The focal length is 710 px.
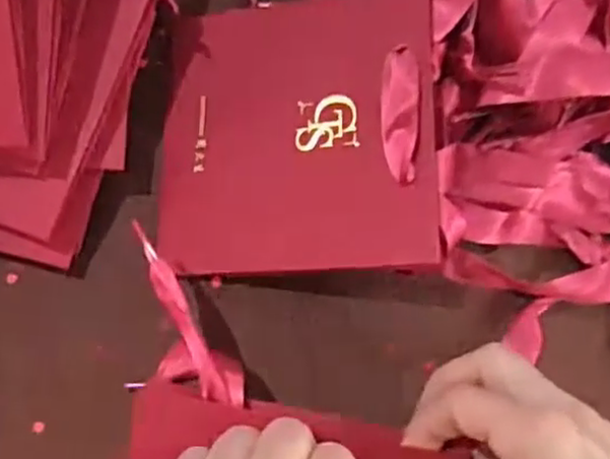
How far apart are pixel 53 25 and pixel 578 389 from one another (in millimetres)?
302

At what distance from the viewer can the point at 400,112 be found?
324 millimetres

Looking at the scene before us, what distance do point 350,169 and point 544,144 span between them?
101 mm

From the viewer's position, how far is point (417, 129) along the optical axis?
1.039 feet

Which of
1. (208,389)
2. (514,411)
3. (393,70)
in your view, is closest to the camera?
(514,411)

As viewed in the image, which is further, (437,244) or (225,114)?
(225,114)

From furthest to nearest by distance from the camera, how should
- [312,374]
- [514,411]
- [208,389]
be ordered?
[312,374], [208,389], [514,411]

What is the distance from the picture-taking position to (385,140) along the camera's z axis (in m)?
0.325

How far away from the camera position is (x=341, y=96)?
33.8 centimetres

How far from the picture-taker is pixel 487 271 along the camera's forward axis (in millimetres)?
342

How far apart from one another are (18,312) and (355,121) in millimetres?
187

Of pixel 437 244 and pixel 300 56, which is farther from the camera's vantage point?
pixel 300 56

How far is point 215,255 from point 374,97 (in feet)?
0.351

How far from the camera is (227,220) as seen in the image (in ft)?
1.142

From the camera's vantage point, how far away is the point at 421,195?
0.315 m

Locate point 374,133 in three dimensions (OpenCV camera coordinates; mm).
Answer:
(32, -44, 329)

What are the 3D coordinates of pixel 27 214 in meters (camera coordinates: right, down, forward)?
(-0.129, -0.007, 0.329)

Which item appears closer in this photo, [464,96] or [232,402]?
[232,402]

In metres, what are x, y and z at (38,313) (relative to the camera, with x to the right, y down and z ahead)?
(-0.130, 0.041, 0.345)

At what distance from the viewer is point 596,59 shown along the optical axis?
32.8cm

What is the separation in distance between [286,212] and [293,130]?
0.040m

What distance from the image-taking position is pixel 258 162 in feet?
1.140

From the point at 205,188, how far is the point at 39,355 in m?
0.113
